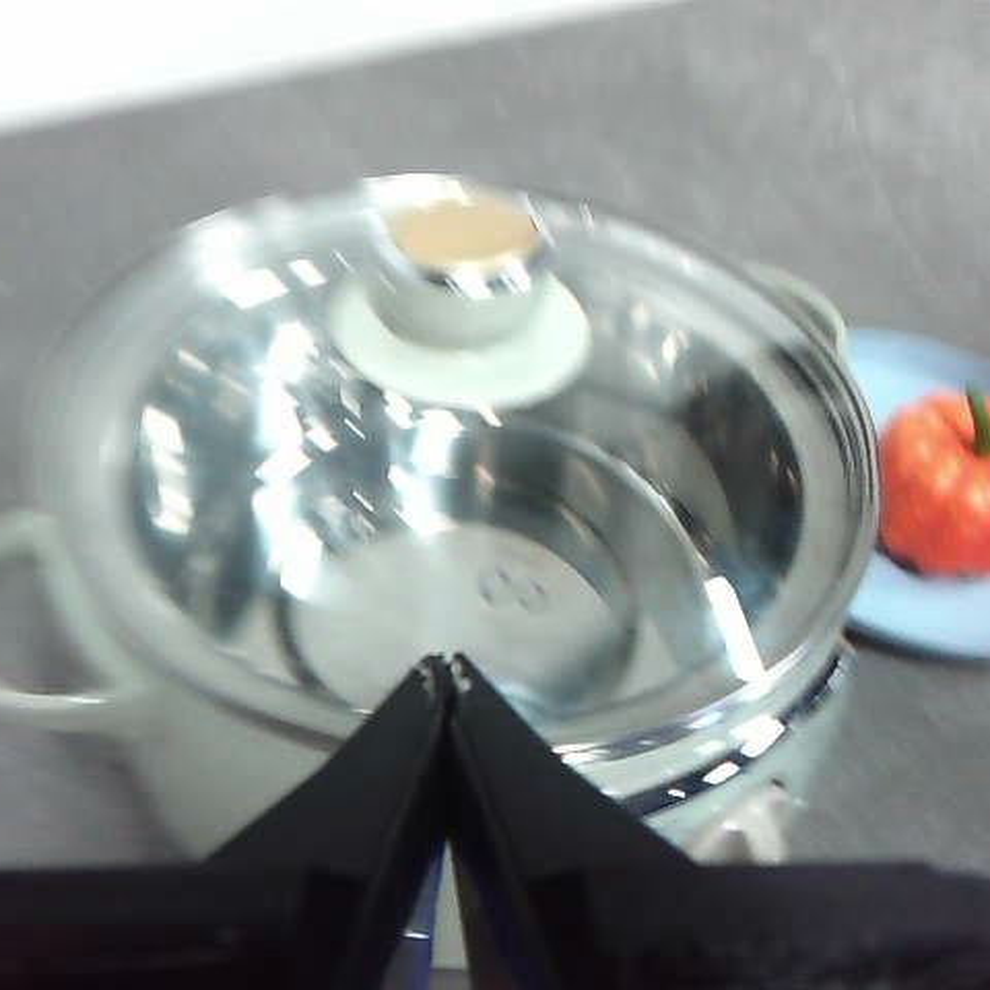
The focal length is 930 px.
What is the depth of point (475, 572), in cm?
36.6
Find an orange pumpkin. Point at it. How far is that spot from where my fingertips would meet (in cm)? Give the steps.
Where the fingertips would meet: pixel (444, 685), depth ~ 13.3 cm
Orange pumpkin: pixel (976, 479), depth ~ 38.4 cm
Ahead = object depth - fingertip depth = 38.4 - 13.3 = 25.1 cm
Right of the fingertips ~ 21.7 cm
Down from the fingertips ~ -3.4 cm
Distance = sqrt(ahead**2 + right**2 + down**2) = sqrt(25.1**2 + 21.7**2 + (-3.4)**2) = 33.4 cm
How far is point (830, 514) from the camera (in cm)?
26.6
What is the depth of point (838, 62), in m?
0.81
